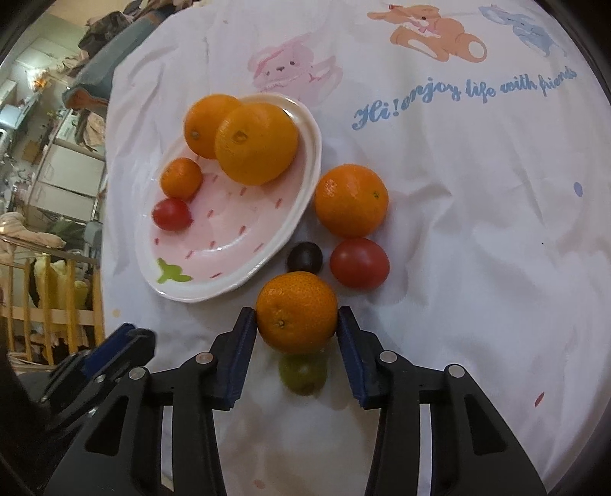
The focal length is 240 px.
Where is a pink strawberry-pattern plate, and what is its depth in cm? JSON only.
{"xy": [306, 160], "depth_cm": 14.9}
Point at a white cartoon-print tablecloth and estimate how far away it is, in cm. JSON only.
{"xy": [477, 229], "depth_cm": 10.4}
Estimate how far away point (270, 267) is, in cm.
15.9
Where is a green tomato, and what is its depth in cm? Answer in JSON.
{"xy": [303, 372], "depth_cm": 11.8}
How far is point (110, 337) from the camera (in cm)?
12.5
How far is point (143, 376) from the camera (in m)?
0.06
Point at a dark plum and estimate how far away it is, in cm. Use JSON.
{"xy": [304, 256], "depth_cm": 14.0}
